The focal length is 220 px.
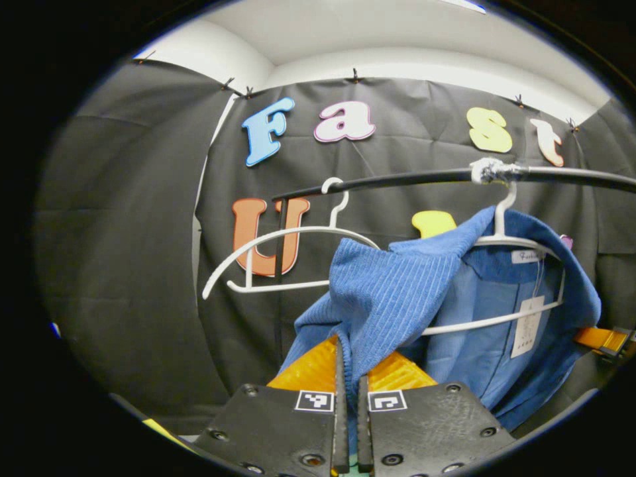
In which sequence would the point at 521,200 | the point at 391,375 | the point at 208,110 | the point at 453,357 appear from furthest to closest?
the point at 208,110 → the point at 521,200 → the point at 453,357 → the point at 391,375

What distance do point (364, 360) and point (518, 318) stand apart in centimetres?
19.0

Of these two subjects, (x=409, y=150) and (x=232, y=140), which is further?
(x=232, y=140)

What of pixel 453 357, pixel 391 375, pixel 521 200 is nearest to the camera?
pixel 391 375

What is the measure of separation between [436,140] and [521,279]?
60.0cm

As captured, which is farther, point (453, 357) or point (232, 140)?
point (232, 140)

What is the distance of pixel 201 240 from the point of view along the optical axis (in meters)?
0.736

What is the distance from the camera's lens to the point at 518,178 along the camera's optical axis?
0.108 meters

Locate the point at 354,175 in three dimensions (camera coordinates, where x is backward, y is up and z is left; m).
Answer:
(-0.614, 0.218, -0.107)

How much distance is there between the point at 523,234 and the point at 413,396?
189 mm

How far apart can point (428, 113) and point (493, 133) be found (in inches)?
10.06

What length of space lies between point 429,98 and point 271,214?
748 millimetres

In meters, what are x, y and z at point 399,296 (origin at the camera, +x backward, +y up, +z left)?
(-0.116, -0.040, -0.048)

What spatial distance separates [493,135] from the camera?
45.8 cm

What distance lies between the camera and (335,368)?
0.298 ft

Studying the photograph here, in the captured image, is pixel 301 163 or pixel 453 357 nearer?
pixel 453 357

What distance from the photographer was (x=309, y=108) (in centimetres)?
66.0

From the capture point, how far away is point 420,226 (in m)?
0.528

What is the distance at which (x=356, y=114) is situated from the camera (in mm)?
609

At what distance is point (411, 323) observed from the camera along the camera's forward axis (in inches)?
3.97

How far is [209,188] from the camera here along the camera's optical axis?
733mm

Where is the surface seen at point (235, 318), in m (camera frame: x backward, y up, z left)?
(-0.703, -0.334, 0.322)

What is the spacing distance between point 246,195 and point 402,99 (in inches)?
27.11
